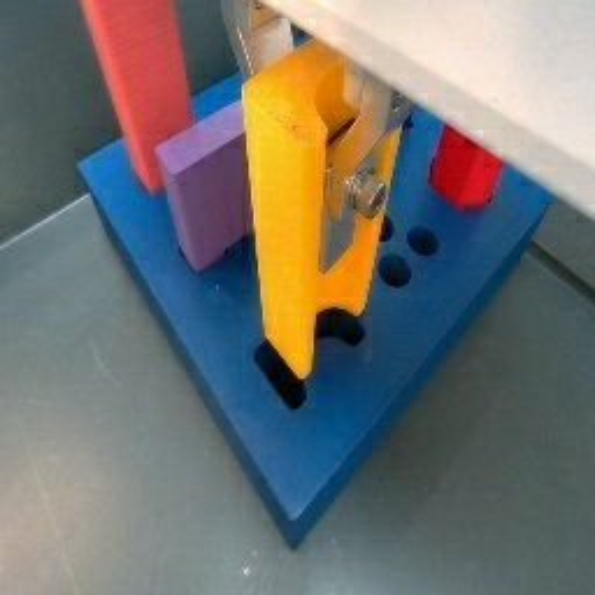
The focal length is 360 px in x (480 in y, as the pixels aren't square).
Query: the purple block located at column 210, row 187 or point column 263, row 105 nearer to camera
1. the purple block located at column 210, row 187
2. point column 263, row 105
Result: 2
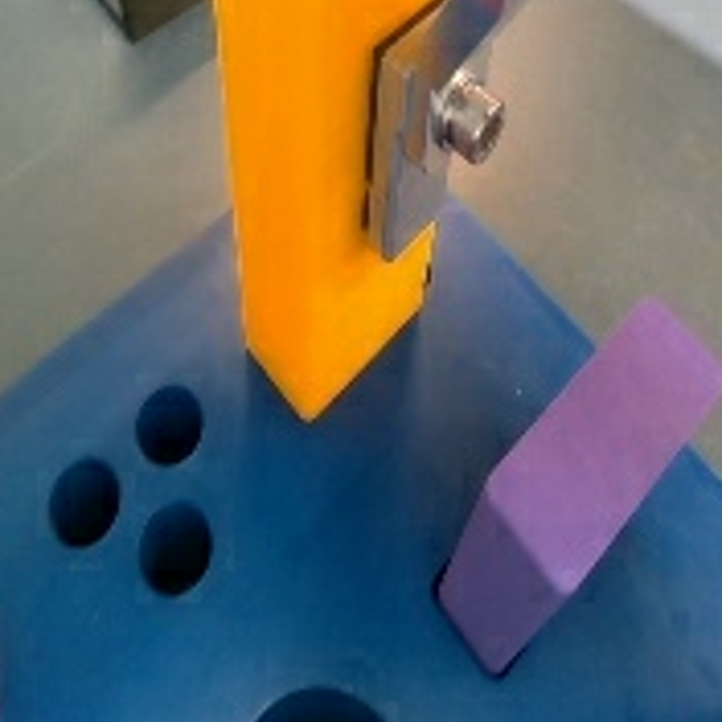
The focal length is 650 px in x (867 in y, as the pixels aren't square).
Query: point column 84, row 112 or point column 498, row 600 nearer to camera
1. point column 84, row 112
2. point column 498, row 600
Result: 2
